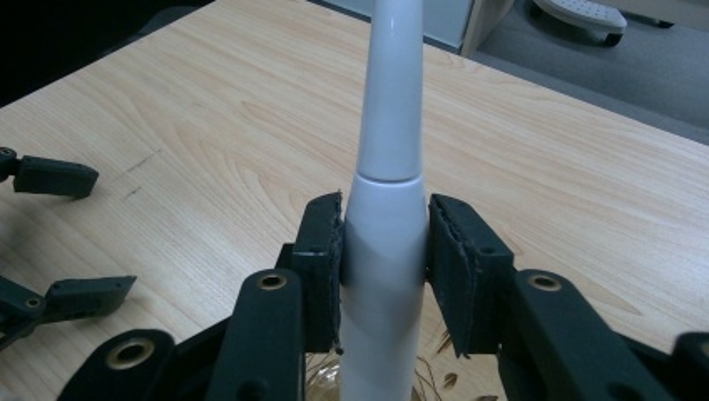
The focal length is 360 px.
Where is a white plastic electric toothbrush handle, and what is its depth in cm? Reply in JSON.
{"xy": [382, 234], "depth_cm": 8.7}
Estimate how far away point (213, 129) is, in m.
0.299
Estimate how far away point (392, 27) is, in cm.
7.6
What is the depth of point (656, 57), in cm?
141.6
